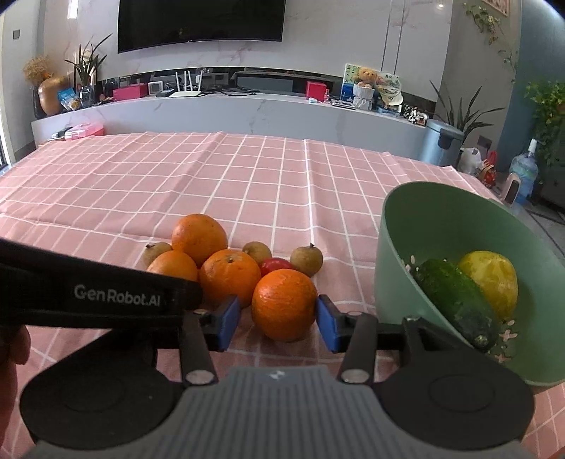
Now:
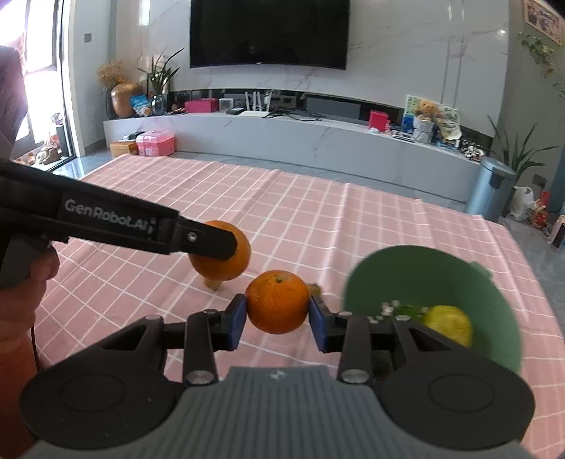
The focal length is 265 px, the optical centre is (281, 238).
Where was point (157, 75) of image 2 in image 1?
[84, 65]
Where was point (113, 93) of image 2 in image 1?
[40, 89]
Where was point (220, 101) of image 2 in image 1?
[149, 85]
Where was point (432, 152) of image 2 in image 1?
[374, 118]
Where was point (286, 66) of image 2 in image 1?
[218, 42]
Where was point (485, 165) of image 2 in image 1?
[432, 126]
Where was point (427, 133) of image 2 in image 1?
[368, 100]
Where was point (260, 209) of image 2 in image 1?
[209, 171]
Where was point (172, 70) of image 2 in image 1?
[99, 58]
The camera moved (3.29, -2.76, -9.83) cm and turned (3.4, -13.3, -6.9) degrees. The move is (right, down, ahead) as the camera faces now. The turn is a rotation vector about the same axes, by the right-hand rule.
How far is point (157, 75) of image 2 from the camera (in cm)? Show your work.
Match in image 1: (84, 65)
Lens distortion: too large to triangulate
Estimated depth ≈ 181.1 cm
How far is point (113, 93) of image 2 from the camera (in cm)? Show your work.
Match in image 1: (40, 89)
Lens distortion: too large to triangulate
Estimated depth ≈ 179.3 cm
